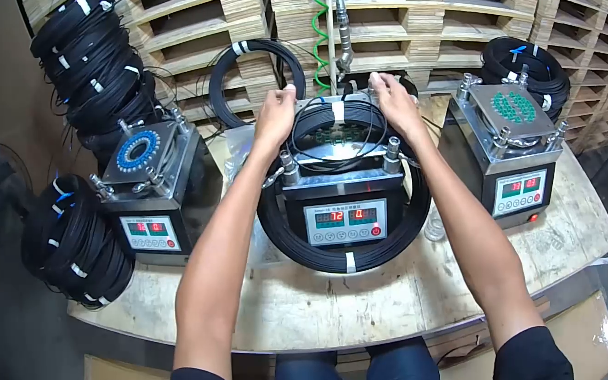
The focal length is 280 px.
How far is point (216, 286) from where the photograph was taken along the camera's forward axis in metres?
0.292

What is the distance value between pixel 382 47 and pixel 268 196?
813 millimetres

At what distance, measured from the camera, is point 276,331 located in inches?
22.04

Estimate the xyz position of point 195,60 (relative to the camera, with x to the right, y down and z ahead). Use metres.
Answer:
(-0.395, -0.442, 0.873)

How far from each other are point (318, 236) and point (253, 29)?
67.2 centimetres

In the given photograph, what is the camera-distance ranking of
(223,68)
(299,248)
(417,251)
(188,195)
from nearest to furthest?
(299,248) → (417,251) → (188,195) → (223,68)

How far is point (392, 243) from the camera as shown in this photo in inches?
19.59

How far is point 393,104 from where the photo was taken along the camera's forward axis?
40.9 centimetres

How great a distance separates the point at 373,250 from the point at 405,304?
170 mm

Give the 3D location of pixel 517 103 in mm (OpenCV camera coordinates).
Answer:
(455, -171, 456)

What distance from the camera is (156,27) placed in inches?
33.36

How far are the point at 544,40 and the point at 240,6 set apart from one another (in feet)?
3.966

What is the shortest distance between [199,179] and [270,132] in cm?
39.1

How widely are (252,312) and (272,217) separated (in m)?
0.261

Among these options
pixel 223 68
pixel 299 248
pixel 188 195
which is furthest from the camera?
pixel 223 68

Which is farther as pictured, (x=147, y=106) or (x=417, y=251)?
(x=147, y=106)

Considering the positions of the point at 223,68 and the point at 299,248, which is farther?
the point at 223,68

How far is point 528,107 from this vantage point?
1.450 ft

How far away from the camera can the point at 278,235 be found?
495 millimetres

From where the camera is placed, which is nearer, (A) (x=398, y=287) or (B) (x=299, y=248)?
(B) (x=299, y=248)

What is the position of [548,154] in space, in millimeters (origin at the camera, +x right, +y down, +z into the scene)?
(520, -55, 433)

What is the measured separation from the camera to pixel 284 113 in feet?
1.415

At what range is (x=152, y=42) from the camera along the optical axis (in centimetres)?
80.9
